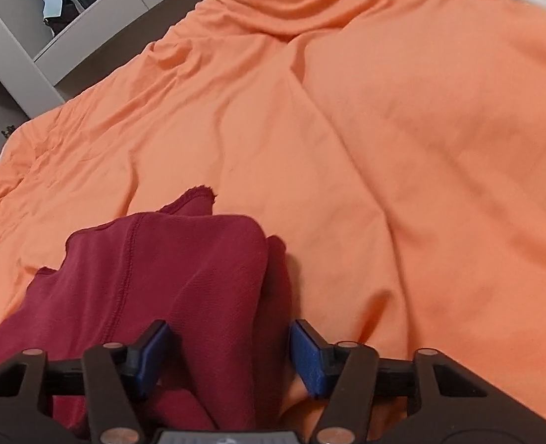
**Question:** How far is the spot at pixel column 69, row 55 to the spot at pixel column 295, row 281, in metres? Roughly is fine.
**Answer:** 1.89

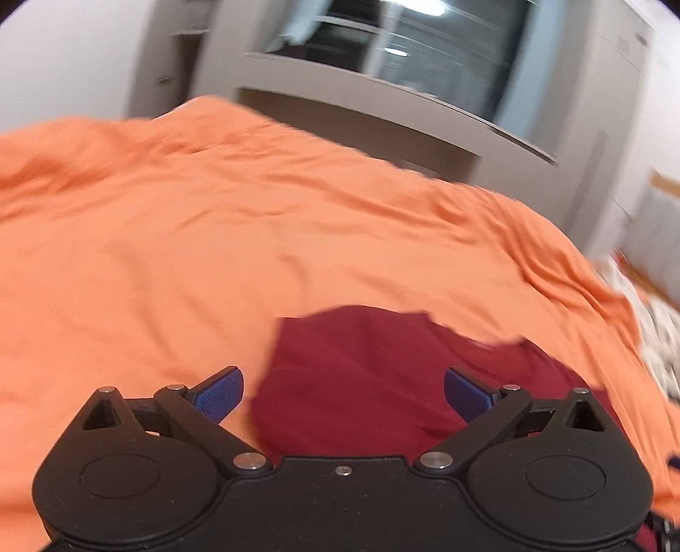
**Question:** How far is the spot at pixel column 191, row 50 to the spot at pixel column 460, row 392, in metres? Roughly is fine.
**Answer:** 2.26

